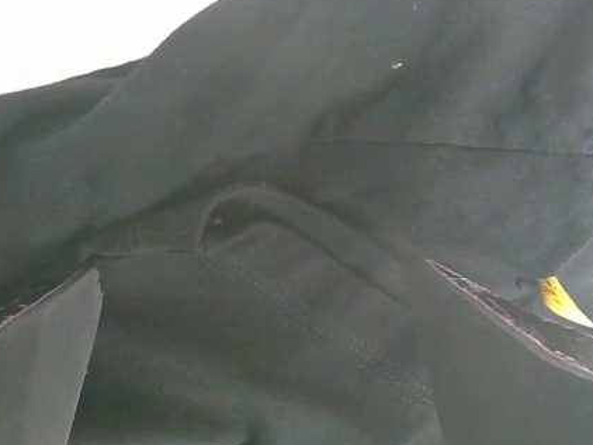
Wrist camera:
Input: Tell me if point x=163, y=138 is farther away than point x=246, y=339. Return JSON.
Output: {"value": false}
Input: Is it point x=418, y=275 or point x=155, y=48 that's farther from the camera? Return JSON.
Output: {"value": "point x=418, y=275"}
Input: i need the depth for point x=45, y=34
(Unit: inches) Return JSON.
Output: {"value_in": 4.4}
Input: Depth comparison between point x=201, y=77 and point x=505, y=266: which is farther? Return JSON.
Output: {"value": "point x=505, y=266"}
